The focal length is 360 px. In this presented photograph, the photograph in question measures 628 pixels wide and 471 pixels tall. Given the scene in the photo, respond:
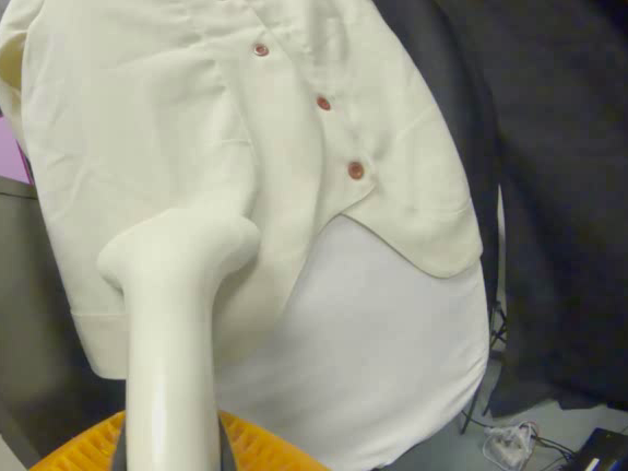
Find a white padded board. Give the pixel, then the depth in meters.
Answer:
(376,351), 0.314 meters

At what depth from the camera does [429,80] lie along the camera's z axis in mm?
799

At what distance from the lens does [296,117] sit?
30.2 cm

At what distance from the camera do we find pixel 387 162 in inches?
13.22

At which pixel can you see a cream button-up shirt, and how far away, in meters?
[213,99], 0.274 meters

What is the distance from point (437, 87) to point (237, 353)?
2.800 ft

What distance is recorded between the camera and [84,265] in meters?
0.22

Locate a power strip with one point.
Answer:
(508, 449)

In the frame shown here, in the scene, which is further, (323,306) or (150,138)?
(323,306)

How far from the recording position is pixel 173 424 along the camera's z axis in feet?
0.31

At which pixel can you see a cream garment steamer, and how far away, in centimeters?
[169,384], 10.6 centimeters

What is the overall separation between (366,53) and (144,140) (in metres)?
0.27

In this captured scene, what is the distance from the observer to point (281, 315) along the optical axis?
0.29 meters

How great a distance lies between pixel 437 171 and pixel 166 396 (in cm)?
33.5

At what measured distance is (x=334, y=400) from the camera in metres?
0.30

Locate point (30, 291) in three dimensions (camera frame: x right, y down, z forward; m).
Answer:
(-0.190, 0.042, 0.184)

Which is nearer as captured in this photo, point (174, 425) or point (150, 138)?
point (174, 425)

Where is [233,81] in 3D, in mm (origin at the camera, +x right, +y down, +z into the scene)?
(-58, -155, 283)

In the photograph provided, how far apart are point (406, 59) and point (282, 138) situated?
0.22 metres

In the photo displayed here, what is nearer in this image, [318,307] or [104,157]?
[104,157]

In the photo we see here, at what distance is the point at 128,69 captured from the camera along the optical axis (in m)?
0.25
